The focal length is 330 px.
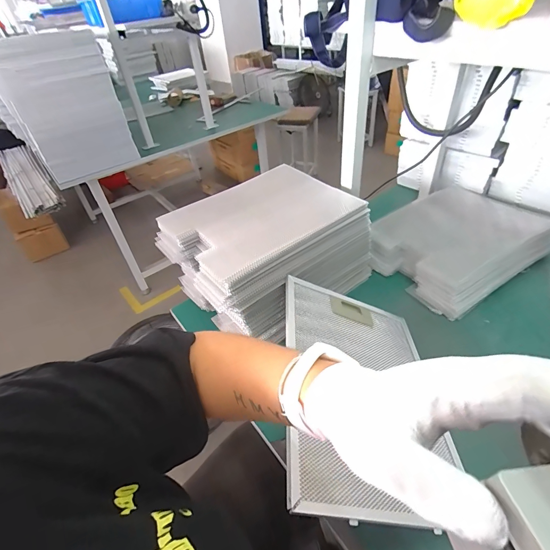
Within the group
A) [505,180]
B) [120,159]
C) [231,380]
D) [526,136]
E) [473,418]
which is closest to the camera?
[473,418]

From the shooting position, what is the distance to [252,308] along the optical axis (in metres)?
0.562

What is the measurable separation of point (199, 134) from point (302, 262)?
4.595 ft

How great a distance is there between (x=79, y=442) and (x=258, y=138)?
8.144ft

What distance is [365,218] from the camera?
65.5 centimetres

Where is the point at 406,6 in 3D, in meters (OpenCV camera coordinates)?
(0.193, -0.395, 0.487)

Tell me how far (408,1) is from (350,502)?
0.670 meters

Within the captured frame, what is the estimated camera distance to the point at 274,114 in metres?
1.750

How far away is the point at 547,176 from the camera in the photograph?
0.751 m

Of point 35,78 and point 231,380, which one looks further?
point 35,78

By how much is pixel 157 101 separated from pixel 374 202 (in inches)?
70.41

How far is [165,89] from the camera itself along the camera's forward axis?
2.217m

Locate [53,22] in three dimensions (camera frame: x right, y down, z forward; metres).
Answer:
(-1.209, -1.383, 1.812)

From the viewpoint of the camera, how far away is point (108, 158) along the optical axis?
1413 mm

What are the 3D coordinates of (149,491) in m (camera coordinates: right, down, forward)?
(-0.109, 0.188, 0.289)

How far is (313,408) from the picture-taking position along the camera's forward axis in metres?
0.227

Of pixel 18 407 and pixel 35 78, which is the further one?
pixel 35 78

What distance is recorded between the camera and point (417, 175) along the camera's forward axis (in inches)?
38.16

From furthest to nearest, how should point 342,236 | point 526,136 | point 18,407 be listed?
point 526,136 > point 342,236 > point 18,407

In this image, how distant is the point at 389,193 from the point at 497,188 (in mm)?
282

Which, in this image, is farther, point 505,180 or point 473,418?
point 505,180

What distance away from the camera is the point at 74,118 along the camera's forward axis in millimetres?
1252

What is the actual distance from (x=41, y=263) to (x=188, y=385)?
8.063 feet
